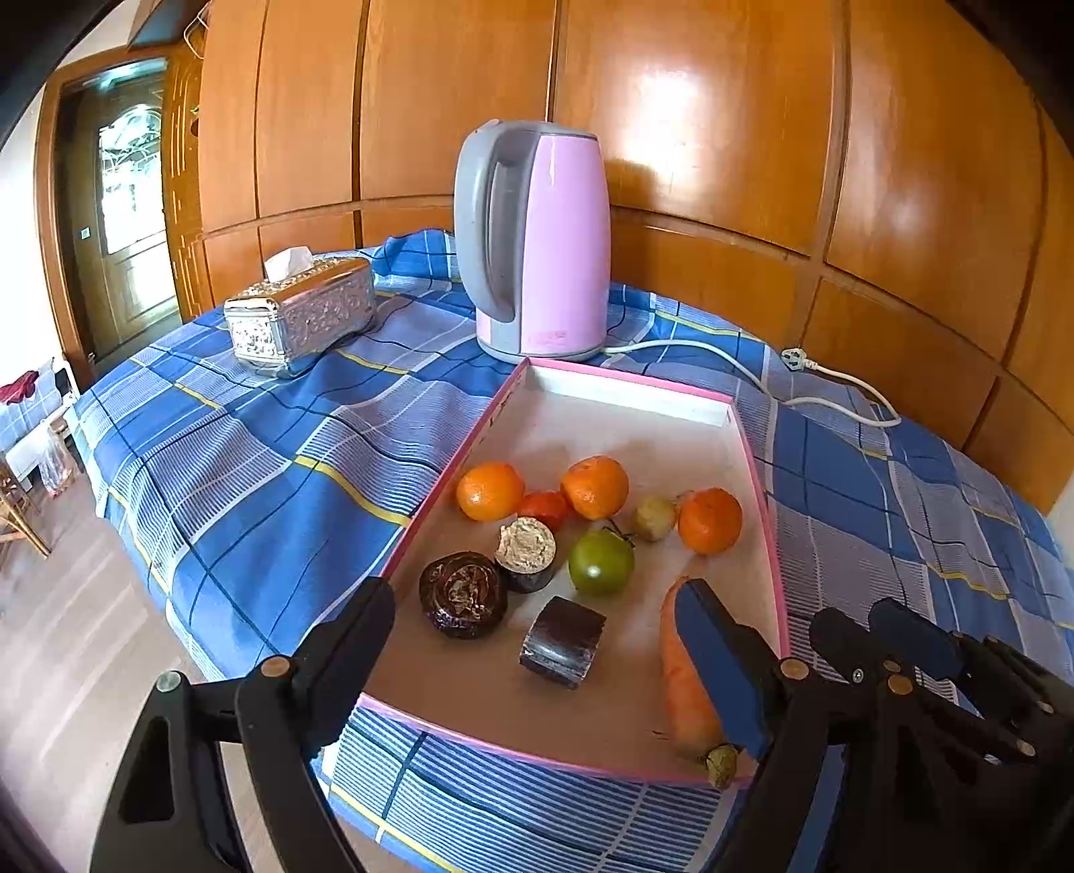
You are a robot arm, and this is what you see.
**Relative to the green tomato @ 601,561, is the silver tissue box @ 303,316 on the left or the right in the image?**
Left

**Which side of the silver tissue box @ 303,316 is the carrot on in the image, left or right?**
Right

**Along the camera's axes, how far is it from the small red fruit @ 546,509 to the silver tissue box @ 303,316 in each of left/right, up/down and forward/back? Use centimetres.**
Left: 25.7 centimeters, up: 18.6 centimeters and forward: 15.5 centimeters

**Going by the photo, to move the silver tissue box @ 303,316 to where the pink kettle is, would you go right or left?**
Right

**Is the pink kettle farther from the camera or closer to it than the carrot?**
Farther

**Relative to where the carrot is, is the pale small fruit @ 655,518 farther from the lens or closer to it?**
Farther

